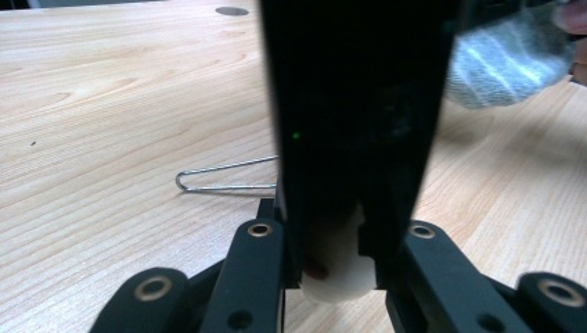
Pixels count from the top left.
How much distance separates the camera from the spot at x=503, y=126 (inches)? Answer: roughly 10.5 inches
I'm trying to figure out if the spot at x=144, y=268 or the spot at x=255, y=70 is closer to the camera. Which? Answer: the spot at x=144, y=268
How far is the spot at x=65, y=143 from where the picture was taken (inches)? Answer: roughly 7.2 inches
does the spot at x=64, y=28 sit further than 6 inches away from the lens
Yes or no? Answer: yes
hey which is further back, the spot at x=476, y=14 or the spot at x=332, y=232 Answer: the spot at x=476, y=14
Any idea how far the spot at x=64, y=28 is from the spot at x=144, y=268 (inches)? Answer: roughly 13.1 inches
